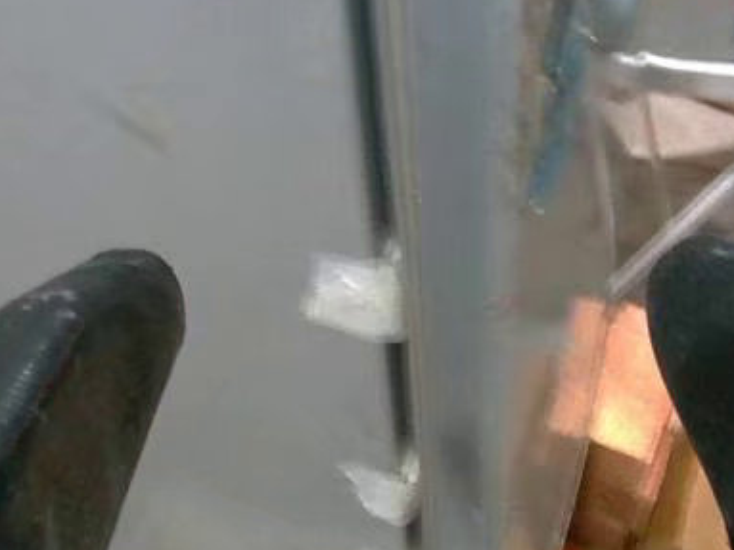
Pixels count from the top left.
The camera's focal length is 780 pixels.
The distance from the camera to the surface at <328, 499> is 36.0 centimetres.
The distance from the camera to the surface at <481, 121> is 19.1 centimetres.
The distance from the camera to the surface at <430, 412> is 28.3 centimetres.
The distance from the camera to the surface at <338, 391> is 29.4 centimetres.
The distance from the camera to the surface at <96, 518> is 7.6 centimetres.
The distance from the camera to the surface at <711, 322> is 8.0 centimetres.
